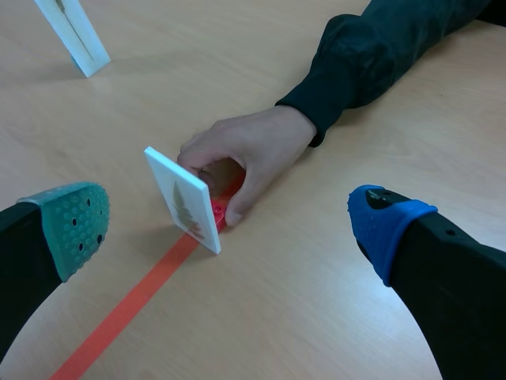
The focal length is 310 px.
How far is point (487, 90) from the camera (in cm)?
38.2
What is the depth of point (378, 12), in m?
0.341
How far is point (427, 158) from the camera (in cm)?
34.0
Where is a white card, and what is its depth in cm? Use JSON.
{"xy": [66, 15], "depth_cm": 38.6}
